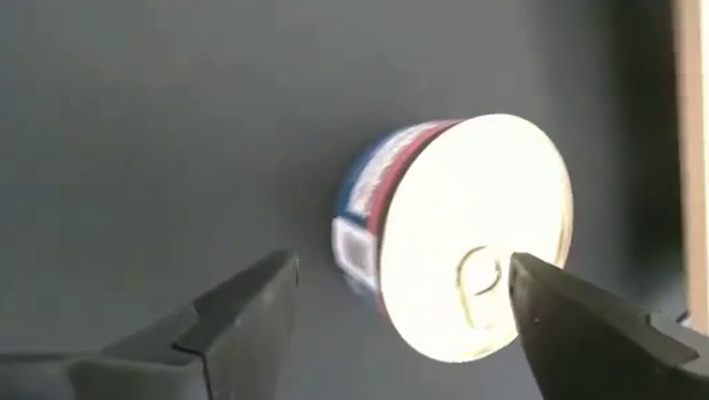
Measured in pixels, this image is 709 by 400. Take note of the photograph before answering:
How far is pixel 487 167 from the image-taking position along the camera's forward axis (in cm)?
13.5

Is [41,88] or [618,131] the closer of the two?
[41,88]

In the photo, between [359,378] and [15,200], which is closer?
[15,200]

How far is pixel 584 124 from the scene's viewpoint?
0.225m

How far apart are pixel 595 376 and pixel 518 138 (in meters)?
0.084

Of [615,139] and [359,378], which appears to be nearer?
[359,378]

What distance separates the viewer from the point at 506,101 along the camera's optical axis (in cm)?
19.7

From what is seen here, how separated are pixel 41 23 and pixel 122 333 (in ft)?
0.295

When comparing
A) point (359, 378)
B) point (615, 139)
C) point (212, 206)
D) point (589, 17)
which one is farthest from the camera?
point (615, 139)

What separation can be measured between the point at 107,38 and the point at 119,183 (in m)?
0.041

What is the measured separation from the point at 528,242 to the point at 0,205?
15.4 centimetres

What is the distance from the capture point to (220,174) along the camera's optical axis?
5.64 inches

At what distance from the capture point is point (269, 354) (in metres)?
0.084

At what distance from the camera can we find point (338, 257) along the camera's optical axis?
6.34 inches

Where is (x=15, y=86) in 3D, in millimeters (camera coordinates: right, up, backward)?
(-88, 29, -116)

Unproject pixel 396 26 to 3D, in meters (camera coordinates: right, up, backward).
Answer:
(0.016, 0.066, -0.165)

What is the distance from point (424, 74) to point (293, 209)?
7.5cm

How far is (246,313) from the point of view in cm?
7.2

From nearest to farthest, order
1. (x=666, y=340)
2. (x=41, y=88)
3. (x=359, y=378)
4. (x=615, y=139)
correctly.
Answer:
(x=666, y=340)
(x=41, y=88)
(x=359, y=378)
(x=615, y=139)

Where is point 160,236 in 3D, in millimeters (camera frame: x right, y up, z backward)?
(-60, -11, -138)

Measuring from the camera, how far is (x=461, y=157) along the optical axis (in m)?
0.131

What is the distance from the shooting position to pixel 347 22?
15.6 centimetres

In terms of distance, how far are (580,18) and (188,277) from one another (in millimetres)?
213
